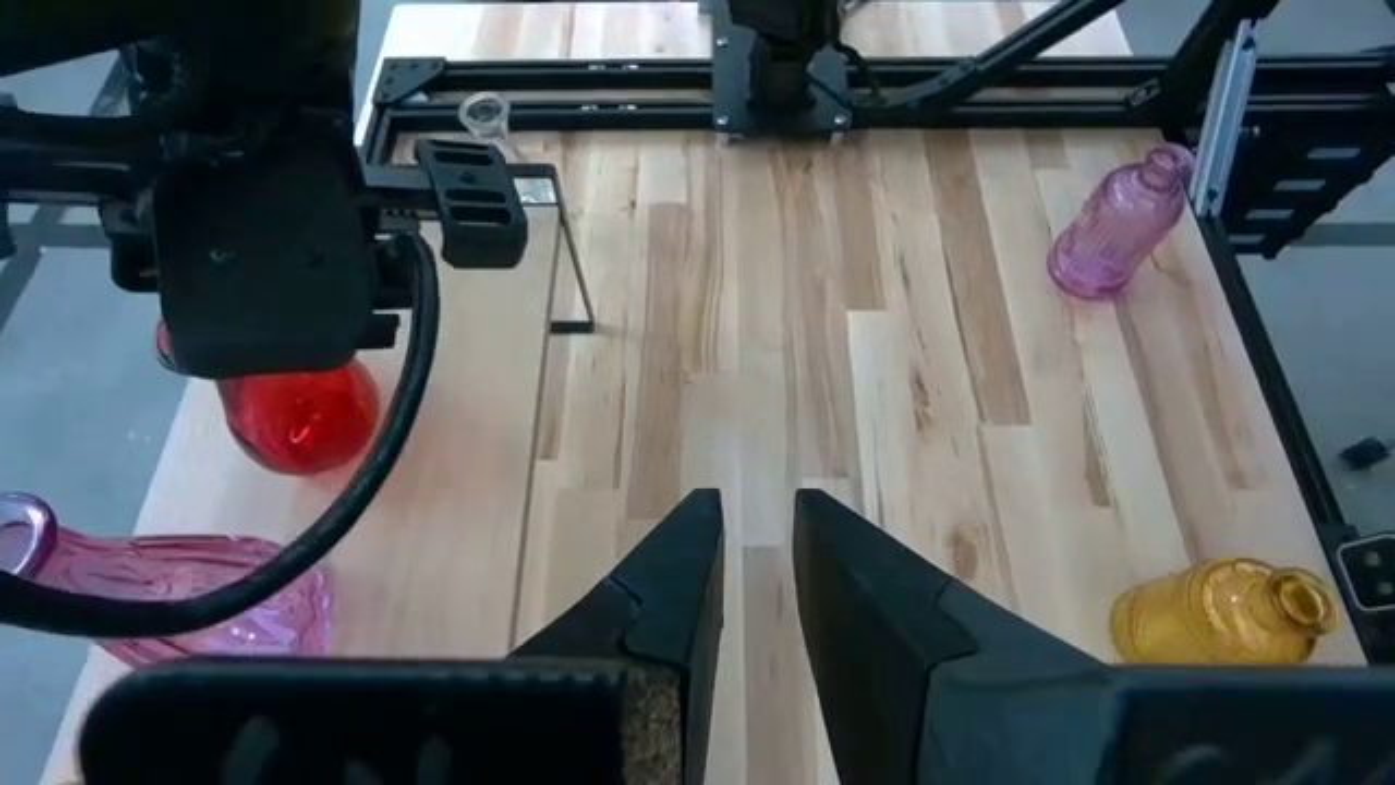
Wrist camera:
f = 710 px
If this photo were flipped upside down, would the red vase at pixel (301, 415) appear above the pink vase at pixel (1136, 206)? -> yes
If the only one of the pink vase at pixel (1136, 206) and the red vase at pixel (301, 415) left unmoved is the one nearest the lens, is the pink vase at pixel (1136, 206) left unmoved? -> no
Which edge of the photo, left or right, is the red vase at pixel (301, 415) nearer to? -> left
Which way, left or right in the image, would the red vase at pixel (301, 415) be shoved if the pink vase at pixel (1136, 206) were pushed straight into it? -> left
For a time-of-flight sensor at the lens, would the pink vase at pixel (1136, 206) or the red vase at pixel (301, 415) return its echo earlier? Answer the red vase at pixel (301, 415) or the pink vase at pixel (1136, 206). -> the red vase
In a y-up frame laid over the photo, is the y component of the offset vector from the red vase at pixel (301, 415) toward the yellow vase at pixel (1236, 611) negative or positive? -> negative
